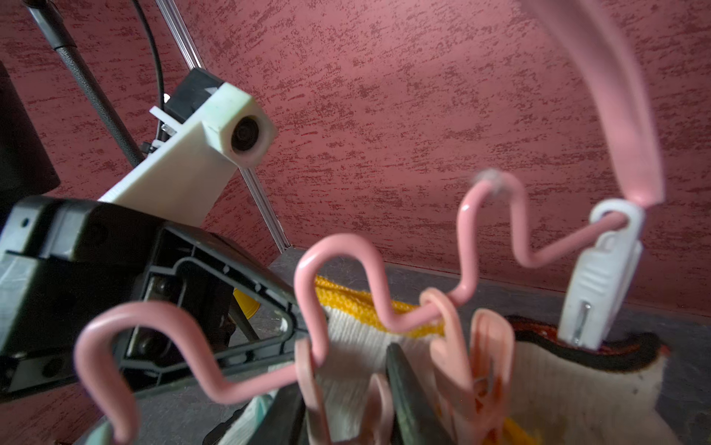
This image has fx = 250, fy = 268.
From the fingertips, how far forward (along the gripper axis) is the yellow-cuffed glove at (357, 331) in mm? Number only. 7
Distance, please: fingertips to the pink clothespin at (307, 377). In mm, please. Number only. 25
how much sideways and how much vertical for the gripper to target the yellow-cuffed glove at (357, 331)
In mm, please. 2 right / 7 up
